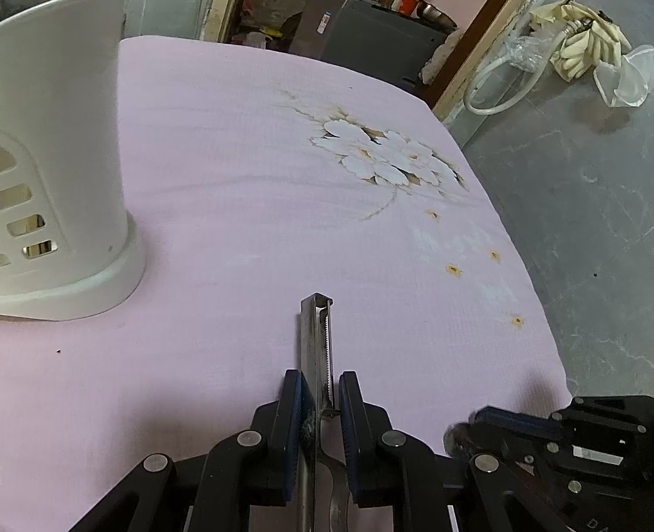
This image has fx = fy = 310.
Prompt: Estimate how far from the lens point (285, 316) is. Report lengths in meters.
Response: Close to 0.145 m.

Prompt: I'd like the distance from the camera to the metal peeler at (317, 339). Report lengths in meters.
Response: 0.127 m.

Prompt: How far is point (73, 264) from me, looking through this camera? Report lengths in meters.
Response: Around 0.088 m.

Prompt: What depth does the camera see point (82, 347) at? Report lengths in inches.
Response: Point (82, 347) sits about 3.9 in away.

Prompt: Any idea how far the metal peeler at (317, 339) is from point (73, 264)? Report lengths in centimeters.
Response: About 10.7 cm, straight-line.

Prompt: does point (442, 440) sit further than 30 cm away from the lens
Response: No.

